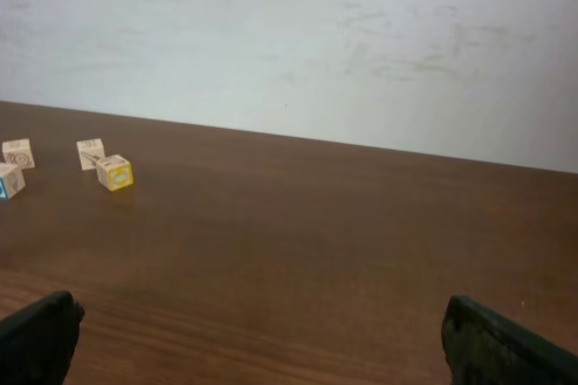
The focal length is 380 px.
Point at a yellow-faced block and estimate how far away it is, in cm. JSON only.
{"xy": [112, 166], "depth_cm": 44.8}
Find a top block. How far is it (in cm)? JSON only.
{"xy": [16, 149], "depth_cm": 47.5}
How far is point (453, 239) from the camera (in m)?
0.412
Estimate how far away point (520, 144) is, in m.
0.567
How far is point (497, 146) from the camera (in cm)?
57.6
